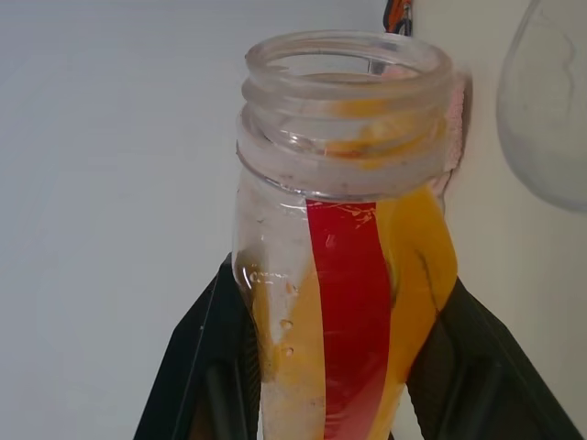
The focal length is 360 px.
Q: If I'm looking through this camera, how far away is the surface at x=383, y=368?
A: 2.6 in
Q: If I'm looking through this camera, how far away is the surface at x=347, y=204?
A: 2.5 in
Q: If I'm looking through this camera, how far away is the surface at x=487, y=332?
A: 2.5 in
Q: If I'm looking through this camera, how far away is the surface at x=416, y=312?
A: 2.5 in
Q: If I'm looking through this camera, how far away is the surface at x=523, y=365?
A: 2.5 in
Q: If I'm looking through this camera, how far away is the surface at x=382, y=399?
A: 2.8 in
